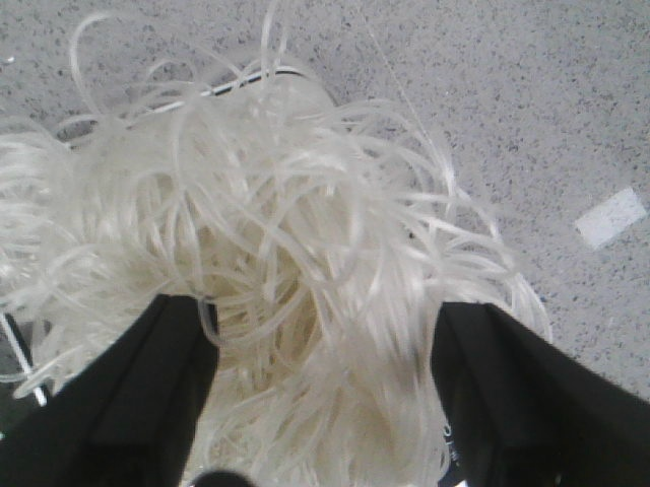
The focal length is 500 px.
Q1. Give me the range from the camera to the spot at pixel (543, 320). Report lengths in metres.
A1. Approx. 0.246 m.

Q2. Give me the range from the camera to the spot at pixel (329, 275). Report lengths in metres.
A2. Approx. 0.120 m.

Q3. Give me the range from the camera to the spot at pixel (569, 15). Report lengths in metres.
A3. Approx. 0.296 m.

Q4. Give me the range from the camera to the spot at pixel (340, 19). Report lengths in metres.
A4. Approx. 0.255 m.

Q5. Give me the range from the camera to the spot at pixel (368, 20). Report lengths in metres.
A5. Approx. 0.259 m.

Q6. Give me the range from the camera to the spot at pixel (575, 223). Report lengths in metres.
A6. Approx. 0.266 m.

